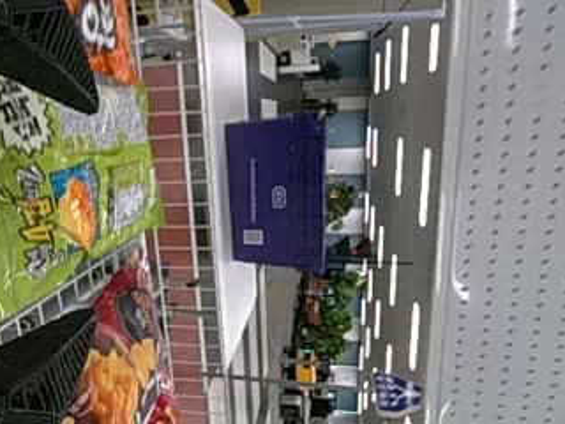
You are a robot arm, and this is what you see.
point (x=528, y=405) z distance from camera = 459 millimeters
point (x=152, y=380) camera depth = 362 millimeters
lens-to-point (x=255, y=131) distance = 1248 millimeters
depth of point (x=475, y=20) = 369 millimeters
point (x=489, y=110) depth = 391 millimeters
